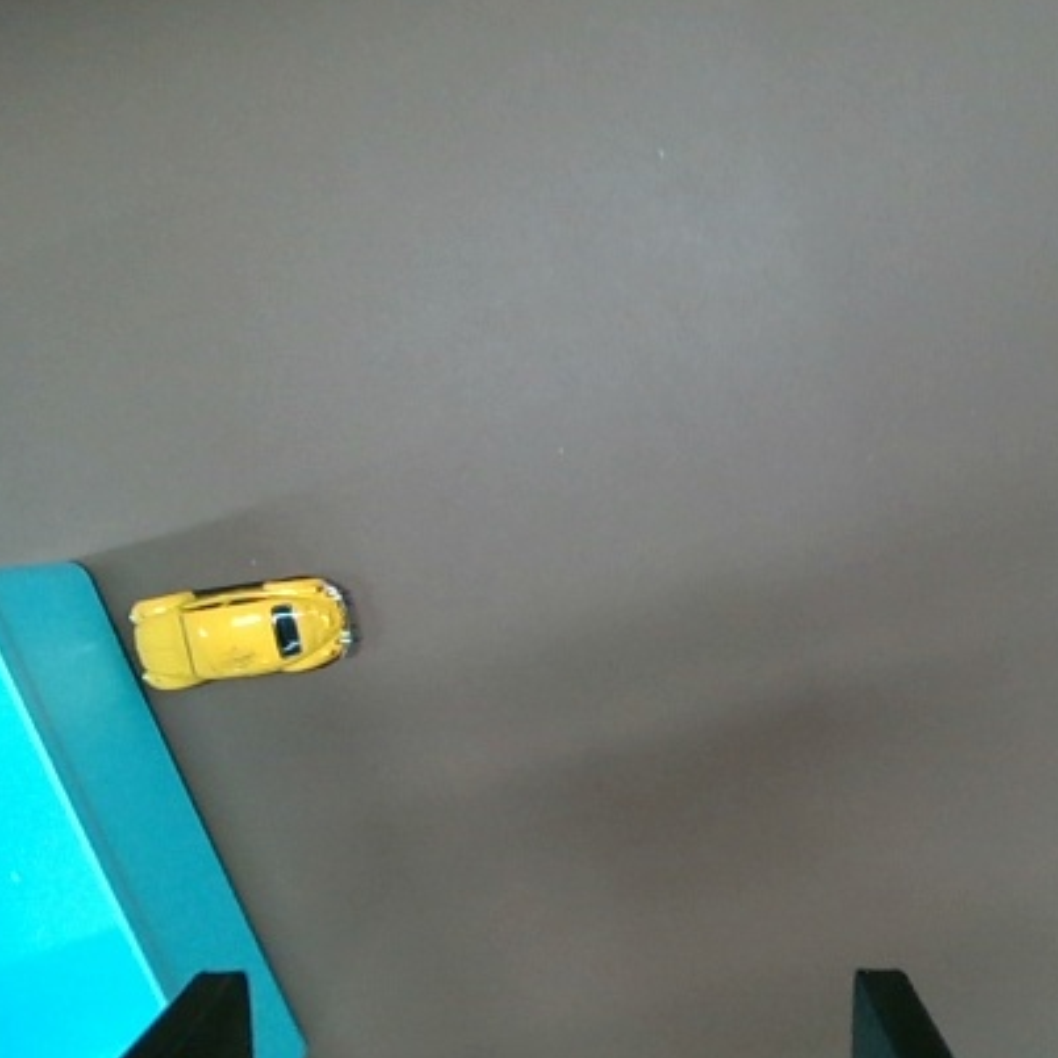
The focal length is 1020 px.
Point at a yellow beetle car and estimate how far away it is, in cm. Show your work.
Location: (277, 627)
Endpoints: (138, 646), (352, 617)
Size in the image = √((352 - 138)² + (646 - 617)²) = 216 px
True size ≈ 10.3 cm
Distance from the camera = focal length × true size / size in the image = 1020 × 10.3 / 216 = 48.6 cm
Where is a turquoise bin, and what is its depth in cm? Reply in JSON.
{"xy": [1, 890], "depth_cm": 54.2}
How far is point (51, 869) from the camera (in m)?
0.539
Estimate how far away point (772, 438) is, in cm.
49.1
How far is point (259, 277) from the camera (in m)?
0.488
